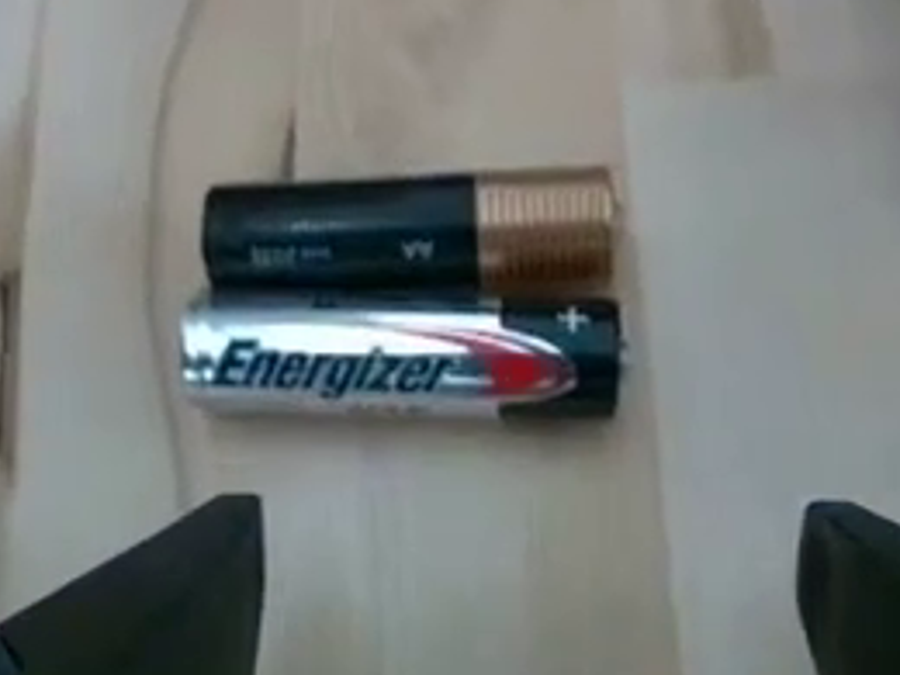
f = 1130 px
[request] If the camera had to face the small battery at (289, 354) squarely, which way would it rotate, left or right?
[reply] left
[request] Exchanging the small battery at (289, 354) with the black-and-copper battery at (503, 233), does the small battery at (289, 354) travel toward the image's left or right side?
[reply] right
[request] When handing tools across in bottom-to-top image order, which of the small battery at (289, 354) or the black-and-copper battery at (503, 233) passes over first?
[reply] the small battery
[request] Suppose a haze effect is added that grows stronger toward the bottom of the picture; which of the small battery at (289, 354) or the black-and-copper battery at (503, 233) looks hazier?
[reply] the small battery
